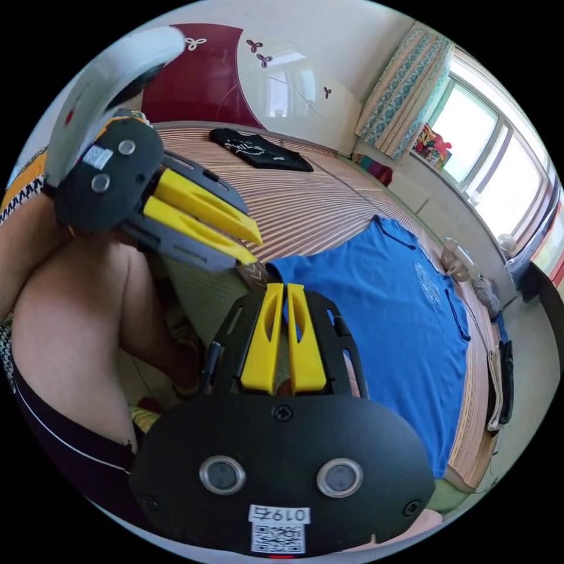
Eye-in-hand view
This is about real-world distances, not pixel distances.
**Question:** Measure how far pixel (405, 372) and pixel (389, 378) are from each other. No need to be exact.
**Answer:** About 2 in

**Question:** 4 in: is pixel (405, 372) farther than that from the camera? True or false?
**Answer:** True

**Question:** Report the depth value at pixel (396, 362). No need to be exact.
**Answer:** About 10 in

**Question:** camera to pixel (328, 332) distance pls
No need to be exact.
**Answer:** About 3 in

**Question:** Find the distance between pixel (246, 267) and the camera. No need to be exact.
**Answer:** About 10 in

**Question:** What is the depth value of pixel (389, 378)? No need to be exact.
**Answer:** About 9 in

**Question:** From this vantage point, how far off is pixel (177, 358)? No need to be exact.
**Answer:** About 17 in

